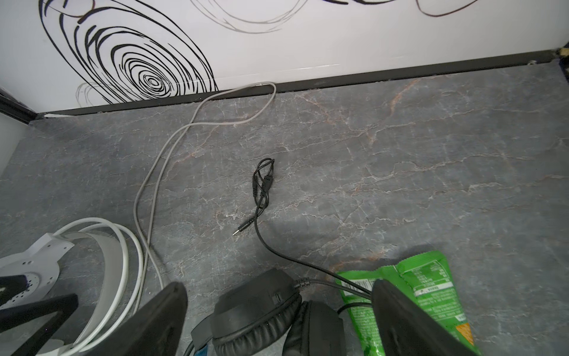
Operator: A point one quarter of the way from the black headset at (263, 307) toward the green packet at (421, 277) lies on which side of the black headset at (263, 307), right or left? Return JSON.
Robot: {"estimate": "right"}
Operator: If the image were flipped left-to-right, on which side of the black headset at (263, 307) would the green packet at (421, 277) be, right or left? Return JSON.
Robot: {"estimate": "left"}
